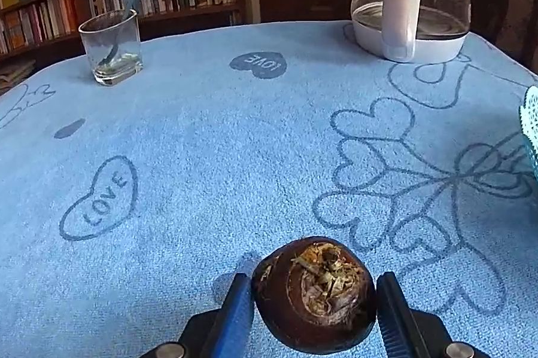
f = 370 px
### I'm about to grab the dark brown round fruit at pixel (x=313, y=291). How wide is it (meters)? Digits only.
0.037

### Camera-to-dark brown round fruit at pixel (x=313, y=291) range (meters)? Digits only.
0.109

